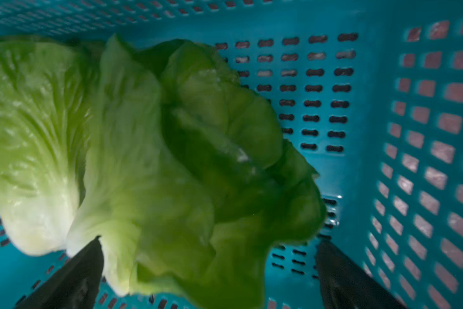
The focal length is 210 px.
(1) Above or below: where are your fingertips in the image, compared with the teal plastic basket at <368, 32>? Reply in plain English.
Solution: The fingertips appear below the teal plastic basket at <368, 32> in the image.
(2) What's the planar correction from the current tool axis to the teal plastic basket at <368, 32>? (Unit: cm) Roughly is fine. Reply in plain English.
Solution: The alignment correction needed for the teal plastic basket at <368, 32> in the gripper's own frame is 9 centimetres right and 8 centimetres up.
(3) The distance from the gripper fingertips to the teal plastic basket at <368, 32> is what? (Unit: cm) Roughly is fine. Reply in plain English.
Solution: The distance from the fingertips to the teal plastic basket at <368, 32> is 13 centimetres.
